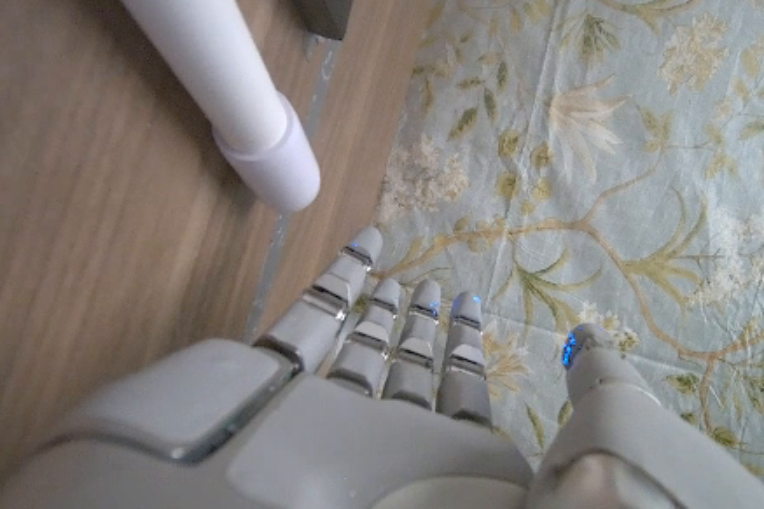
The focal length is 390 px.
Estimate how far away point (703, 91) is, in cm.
47.6
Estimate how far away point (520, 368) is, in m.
0.51
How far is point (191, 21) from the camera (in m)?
0.11
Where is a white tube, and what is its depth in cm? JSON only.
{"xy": [250, 111], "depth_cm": 14.0}
